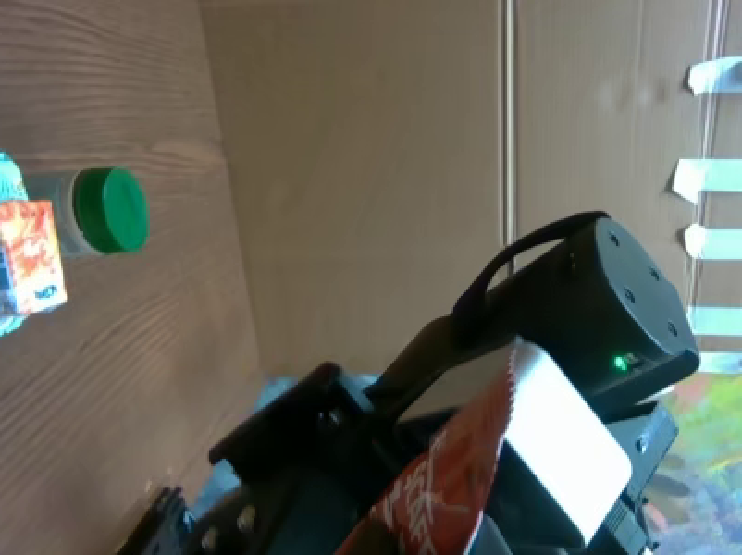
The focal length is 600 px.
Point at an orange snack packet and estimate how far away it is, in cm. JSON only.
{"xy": [12, 228], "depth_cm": 39.2}
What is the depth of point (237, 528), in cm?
17.9
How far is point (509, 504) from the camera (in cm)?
14.6
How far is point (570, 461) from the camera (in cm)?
13.5
